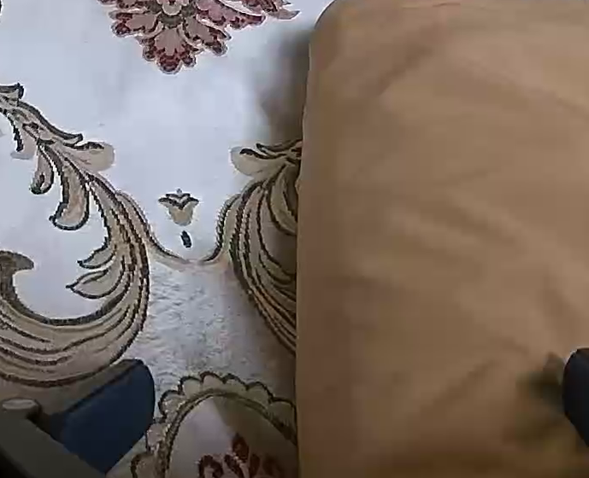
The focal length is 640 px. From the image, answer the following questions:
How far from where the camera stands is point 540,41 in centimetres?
22.7

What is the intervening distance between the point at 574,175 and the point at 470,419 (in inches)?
3.63

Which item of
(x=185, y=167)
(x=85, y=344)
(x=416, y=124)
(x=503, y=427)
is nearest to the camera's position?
(x=503, y=427)

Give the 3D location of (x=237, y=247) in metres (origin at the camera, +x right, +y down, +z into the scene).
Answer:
(-0.020, 0.003, 0.216)

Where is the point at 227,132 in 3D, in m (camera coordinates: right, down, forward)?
(-0.027, -0.042, 0.249)

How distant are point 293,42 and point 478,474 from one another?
0.704ft

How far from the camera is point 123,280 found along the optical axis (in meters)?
0.19

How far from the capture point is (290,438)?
0.589 feet

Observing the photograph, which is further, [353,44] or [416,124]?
[353,44]

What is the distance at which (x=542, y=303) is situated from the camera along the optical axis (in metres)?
0.16

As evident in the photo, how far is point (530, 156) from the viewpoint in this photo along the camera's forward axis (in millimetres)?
192

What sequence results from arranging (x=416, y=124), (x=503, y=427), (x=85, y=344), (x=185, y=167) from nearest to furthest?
(x=503, y=427), (x=85, y=344), (x=416, y=124), (x=185, y=167)

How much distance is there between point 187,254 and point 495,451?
11.6cm

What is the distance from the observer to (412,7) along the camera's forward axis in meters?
0.24

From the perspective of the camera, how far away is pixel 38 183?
20.1 cm

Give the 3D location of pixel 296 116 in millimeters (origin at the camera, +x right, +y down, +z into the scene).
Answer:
(0, -52, 265)

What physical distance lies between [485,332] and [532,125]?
0.08 m

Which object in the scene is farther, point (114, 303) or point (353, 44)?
point (353, 44)

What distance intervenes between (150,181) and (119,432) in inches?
4.61

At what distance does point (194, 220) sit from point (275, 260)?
0.103 feet

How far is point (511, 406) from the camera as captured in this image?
145 mm

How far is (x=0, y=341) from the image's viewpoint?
0.16 m

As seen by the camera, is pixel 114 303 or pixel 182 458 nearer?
pixel 182 458
